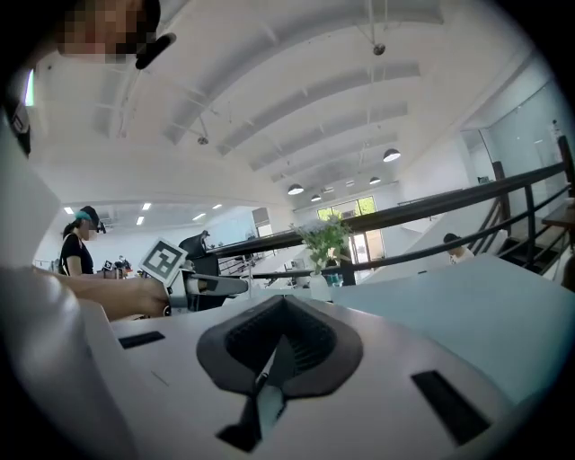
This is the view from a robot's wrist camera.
Input: What is the distance between the camera and the spot at pixel (369,195)?
Output: 616 cm.
Input: Measure the straight-line distance from the spot at pixel (314,190) to the spot at pixel (175,155).
Output: 598 cm.
Input: Checking: how far is the spot at pixel (371,236) from the spot at pixel (265,172)?
Output: 657 cm.
